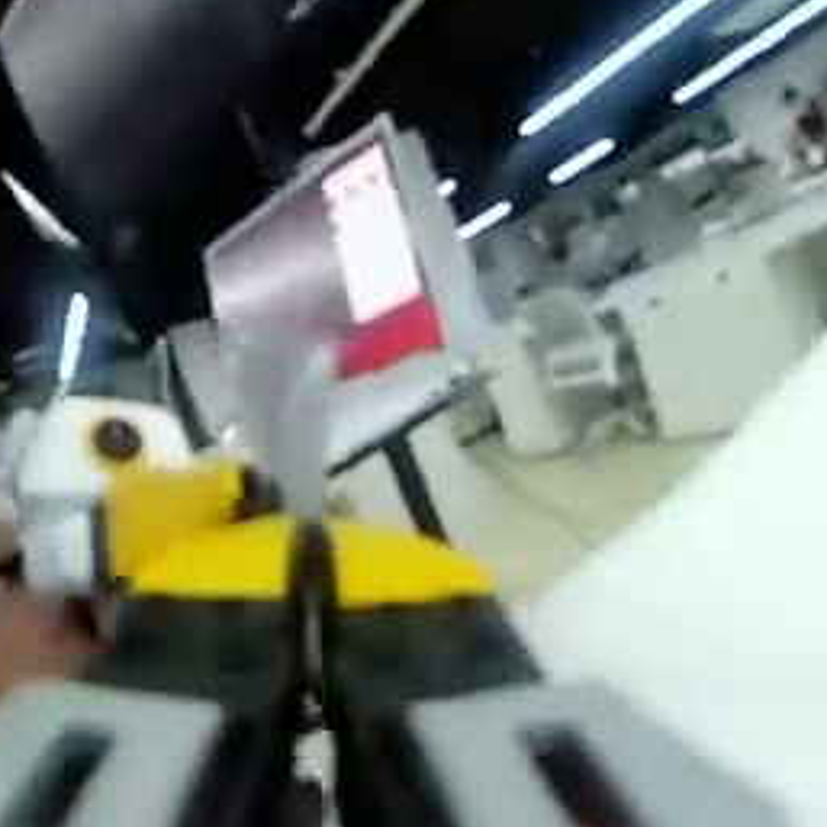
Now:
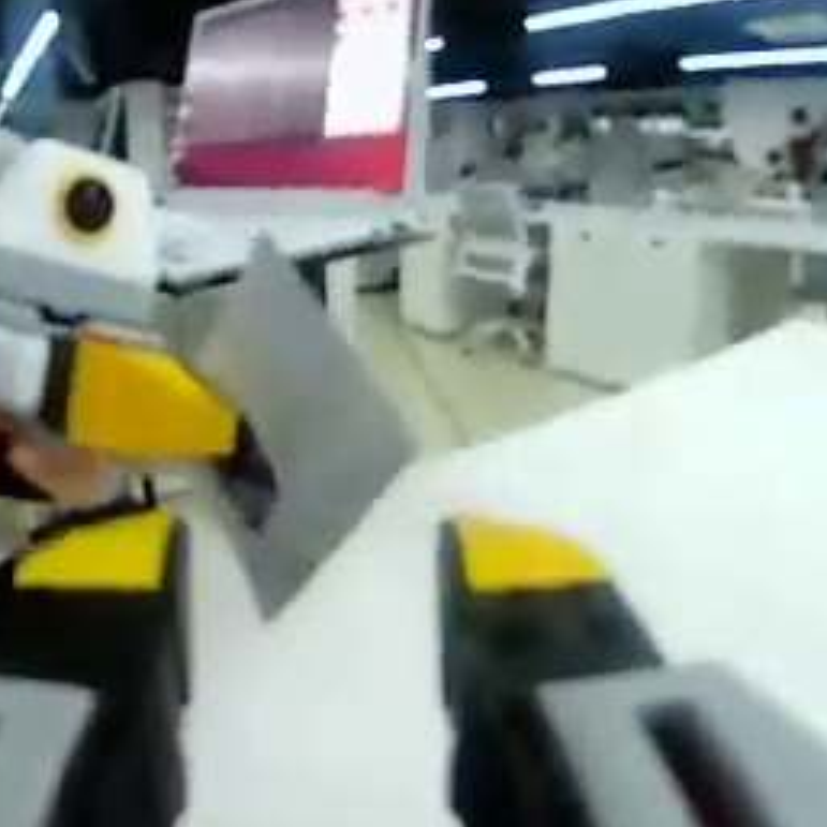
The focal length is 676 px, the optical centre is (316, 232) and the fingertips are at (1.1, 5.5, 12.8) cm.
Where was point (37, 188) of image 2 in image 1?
[68, 437]
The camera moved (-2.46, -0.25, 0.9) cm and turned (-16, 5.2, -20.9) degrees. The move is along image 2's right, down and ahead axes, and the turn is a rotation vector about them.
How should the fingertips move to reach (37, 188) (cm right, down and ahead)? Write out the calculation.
Match in image 1: (68, 437)
Lens distortion: too large to triangulate
Estimated depth ≈ 23.3 cm
Right of the camera ≈ -10.3 cm
Down from the camera ≈ -1.6 cm
Offset = (right, down, depth) - fingertips = (-10.3, -1.6, 23.3) - (1.1, 5.5, 12.8) = (-11.4, -7.1, 10.5) cm
Would the fingertips close on that exact spot? no
